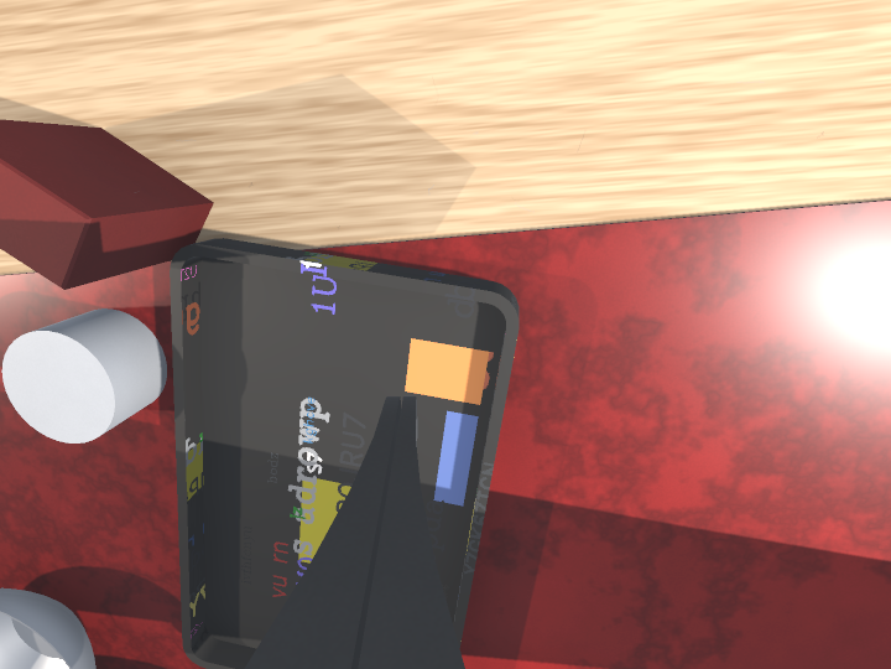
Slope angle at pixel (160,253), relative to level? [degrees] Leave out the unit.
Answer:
90
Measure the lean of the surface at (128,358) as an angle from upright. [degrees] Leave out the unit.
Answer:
0
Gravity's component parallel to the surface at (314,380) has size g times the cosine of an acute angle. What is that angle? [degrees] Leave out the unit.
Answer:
90
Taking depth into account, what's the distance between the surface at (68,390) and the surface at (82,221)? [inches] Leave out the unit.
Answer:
3
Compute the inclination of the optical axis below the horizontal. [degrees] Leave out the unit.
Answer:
71
